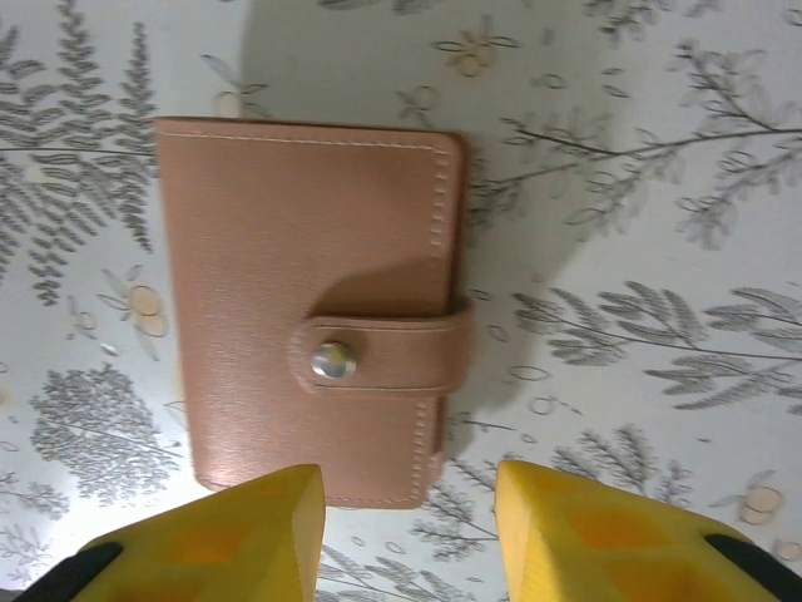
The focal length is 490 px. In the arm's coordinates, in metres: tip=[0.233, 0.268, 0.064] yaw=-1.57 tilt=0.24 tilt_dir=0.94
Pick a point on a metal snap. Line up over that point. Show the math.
Metal snap: at (332, 363)
Going straight down, the gripper lands at: (434, 404)
Offset right in the picture: about -0.022 m
Offset up in the picture: about 0.014 m
Picture right, in the arm's axes = (cos(yaw), sin(yaw)) = (cos(-1.57), sin(-1.57)) = (0.001, -1.000)
Picture up, in the arm's axes = (-sin(yaw), cos(yaw)) = (1.000, 0.001)
Move = offset right * picture right + offset up * picture up = -0.022 * (0.001, -1.000) + 0.014 * (1.000, 0.001) = (0.014, 0.022) m
Goal = tip + move = (0.233, 0.268) + (0.014, 0.022) = (0.247, 0.290) m
Length of the move = sqrt(0.014^2 + 0.022^2) = 0.026 m
Lined up already (within 0.02 m)? 0.026 >= 0.02, so no
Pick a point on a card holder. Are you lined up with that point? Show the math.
Card holder: at (307, 251)
Going straight down, the gripper lands at: (434, 404)
Offset right in the picture: about -0.028 m
Offset up in the picture: about 0.040 m
Picture right, in the arm's axes = (cos(yaw), sin(yaw)) = (cos(-1.57), sin(-1.57)) = (0.001, -1.000)
Picture up, in the arm's axes = (-sin(yaw), cos(yaw)) = (1.000, 0.001)
Move = offset right * picture right + offset up * picture up = -0.028 * (0.001, -1.000) + 0.040 * (1.000, 0.001) = (0.040, 0.028) m
Goal = tip + move = (0.233, 0.268) + (0.040, 0.028) = (0.273, 0.296) m
Length of the move = sqrt(0.040^2 + 0.028^2) = 0.049 m
Lined up (within 0.02 m)? 0.049 >= 0.02, so no
